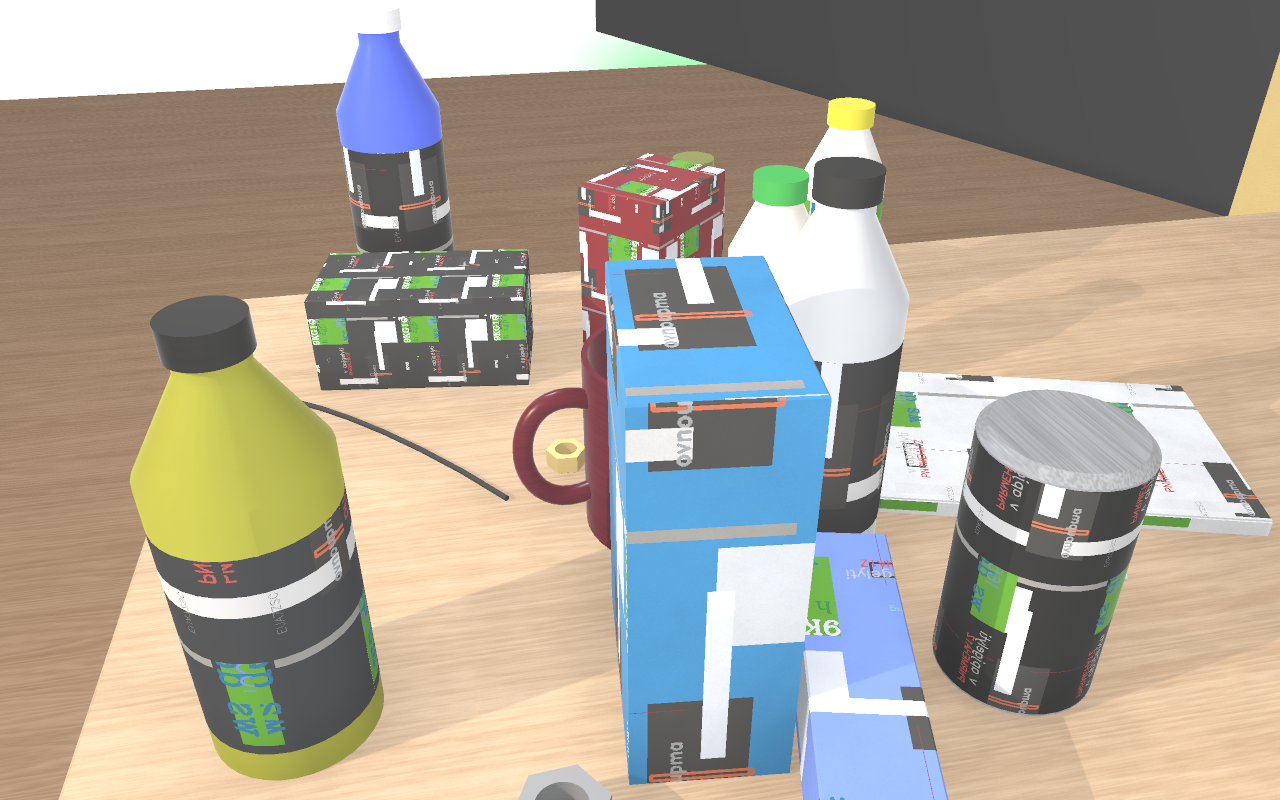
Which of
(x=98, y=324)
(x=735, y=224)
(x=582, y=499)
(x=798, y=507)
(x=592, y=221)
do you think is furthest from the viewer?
(x=735, y=224)

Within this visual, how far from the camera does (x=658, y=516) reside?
32.4 centimetres

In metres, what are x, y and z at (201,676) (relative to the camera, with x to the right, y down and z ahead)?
(-0.160, 0.101, 0.372)

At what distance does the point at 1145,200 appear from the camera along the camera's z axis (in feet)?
11.025

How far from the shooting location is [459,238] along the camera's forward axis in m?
3.091

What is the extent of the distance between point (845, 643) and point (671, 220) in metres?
0.309

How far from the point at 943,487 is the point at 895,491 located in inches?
1.04

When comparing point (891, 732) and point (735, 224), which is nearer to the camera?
point (891, 732)

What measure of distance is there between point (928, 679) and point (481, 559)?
0.218 metres

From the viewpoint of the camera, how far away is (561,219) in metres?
3.224

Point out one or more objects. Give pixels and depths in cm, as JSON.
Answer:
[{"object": "box", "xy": [422, 319], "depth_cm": 62.3}, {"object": "nut", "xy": [565, 455], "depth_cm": 56.5}]

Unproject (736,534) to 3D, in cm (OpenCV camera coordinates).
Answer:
(3.1, 4.4, 33.1)

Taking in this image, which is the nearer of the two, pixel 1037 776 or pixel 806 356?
pixel 806 356

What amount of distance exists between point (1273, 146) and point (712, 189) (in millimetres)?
1726

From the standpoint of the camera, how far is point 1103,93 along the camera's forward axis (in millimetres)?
3430

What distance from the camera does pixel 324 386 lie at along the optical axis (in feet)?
2.112

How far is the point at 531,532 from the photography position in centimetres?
52.4

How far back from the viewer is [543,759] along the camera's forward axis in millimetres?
402
